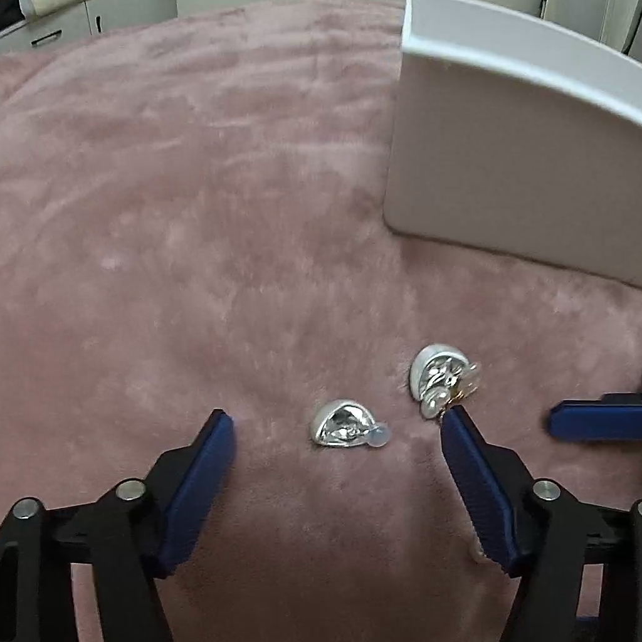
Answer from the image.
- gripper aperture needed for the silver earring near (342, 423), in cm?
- Roughly 1.7 cm.
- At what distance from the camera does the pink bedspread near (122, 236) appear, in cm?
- The pink bedspread near (122, 236) sits about 16.6 cm away.
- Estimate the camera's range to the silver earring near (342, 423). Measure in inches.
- I'd estimate 5.1 in.
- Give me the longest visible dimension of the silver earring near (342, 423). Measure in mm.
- Approximately 26 mm.
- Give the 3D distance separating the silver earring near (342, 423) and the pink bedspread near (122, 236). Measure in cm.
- Straight line: 13.6 cm.
